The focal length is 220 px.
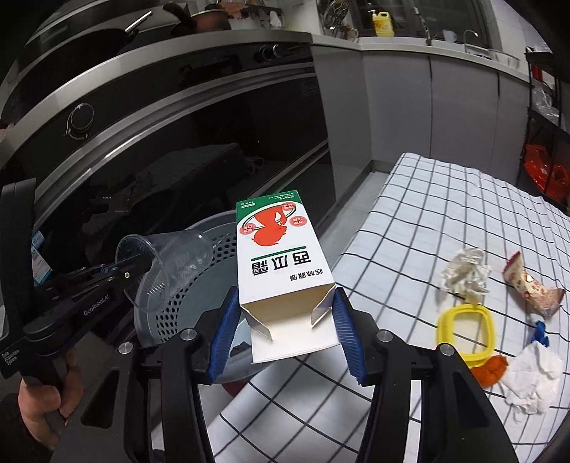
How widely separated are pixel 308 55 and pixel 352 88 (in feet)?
1.16

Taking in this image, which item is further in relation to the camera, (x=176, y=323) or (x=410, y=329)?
(x=176, y=323)

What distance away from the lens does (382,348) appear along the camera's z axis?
67 mm

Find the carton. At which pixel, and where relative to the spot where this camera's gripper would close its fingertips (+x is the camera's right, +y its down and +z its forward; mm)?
(281, 256), offset (-4, -29, -8)

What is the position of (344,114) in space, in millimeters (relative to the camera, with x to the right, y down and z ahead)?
(239, -531, 769)

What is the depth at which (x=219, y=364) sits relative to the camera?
0.07 m

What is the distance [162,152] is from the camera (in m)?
0.32

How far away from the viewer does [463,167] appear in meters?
0.35

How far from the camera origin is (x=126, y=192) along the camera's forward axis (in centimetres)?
29.5

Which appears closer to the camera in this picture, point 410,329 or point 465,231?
point 410,329

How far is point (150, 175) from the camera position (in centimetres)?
32.0

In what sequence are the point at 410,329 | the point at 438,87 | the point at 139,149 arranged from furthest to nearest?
the point at 438,87
the point at 139,149
the point at 410,329

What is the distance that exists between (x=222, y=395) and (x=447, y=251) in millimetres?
566

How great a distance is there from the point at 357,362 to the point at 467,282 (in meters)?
0.19

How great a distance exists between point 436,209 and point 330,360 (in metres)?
0.28

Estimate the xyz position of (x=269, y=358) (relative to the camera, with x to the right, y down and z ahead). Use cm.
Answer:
(-0.9, 6.2, 10.6)

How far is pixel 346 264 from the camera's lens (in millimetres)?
256

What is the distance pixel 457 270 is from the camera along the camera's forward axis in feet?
0.56
